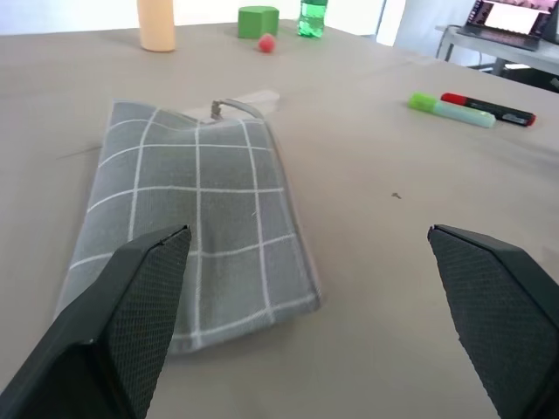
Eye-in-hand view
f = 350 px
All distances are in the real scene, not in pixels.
point-to-point distance pixel column 152, row 325–pixel column 195, row 315 = 87 mm
depth to pixel column 187, row 382 = 141 mm
pixel column 24, row 326 / pixel column 548, row 99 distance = 758 mm
range to pixel column 548, row 99 = 579 mm
